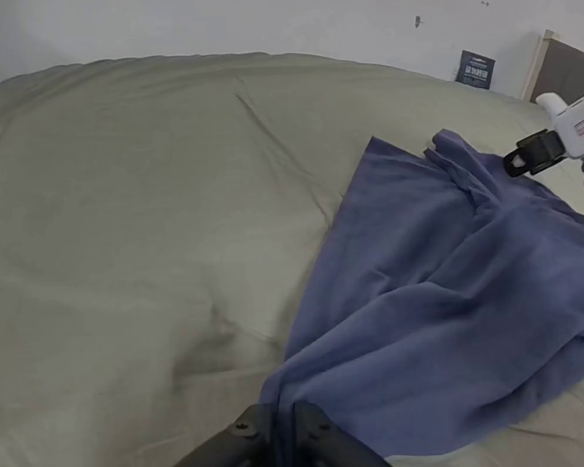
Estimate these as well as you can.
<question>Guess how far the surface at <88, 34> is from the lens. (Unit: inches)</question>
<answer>I'd say 33.1 in.</answer>
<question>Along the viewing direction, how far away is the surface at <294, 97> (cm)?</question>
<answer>It's roughly 59.5 cm from the lens.</answer>
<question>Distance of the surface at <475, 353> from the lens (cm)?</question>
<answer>That's 20.2 cm.</answer>
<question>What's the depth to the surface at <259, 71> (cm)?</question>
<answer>Depth: 73.5 cm.</answer>
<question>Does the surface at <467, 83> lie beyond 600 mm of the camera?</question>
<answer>Yep.</answer>
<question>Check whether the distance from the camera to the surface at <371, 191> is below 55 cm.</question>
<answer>Yep.</answer>
